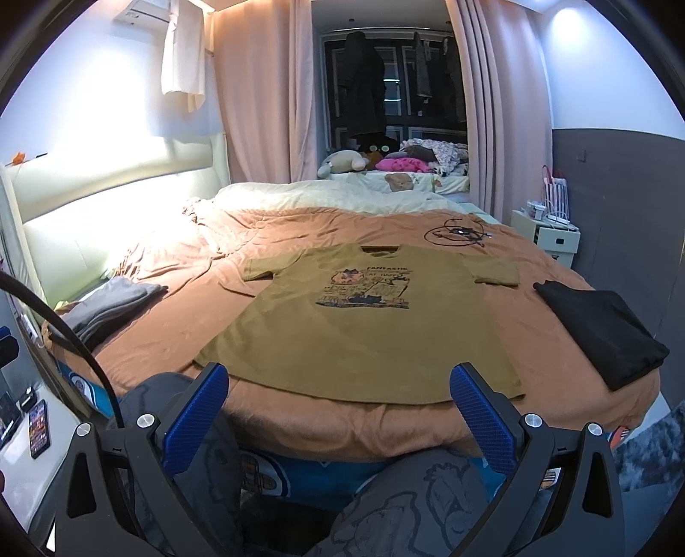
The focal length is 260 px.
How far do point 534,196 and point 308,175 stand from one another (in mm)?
1688

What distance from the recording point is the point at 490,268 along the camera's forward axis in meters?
0.563

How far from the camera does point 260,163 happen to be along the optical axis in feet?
5.738

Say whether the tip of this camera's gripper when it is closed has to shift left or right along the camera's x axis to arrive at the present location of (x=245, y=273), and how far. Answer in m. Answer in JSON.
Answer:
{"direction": "left", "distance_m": 0.246}

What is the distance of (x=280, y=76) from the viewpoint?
143.3 centimetres

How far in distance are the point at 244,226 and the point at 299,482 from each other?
3.322 ft

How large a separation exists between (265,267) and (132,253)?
59.3 centimetres

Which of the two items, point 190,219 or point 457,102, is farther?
point 457,102

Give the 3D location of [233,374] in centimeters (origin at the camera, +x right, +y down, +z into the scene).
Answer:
(-14.3, 12.0, 33.7)

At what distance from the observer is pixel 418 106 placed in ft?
6.979

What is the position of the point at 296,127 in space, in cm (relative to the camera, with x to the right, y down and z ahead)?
(-28.0, -108.0, 157.0)

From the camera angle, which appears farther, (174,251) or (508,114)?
(508,114)

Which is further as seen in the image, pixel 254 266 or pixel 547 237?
pixel 547 237

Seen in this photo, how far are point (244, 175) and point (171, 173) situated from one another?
0.721 meters

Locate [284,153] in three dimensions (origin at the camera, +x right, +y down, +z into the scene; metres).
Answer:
(-0.373, -0.944, 1.703)

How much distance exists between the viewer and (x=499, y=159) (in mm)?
1481

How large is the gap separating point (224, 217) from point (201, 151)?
74.1cm

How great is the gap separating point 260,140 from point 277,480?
1.968 m

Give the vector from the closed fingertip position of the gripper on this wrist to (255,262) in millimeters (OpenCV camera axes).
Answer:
(-241, -109, 629)

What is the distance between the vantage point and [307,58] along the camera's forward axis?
1319 mm

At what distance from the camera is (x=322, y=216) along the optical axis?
3.980 feet

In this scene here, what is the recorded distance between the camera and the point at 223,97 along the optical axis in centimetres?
152.6

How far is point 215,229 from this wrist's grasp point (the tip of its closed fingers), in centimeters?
98.7

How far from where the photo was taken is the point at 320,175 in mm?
1731
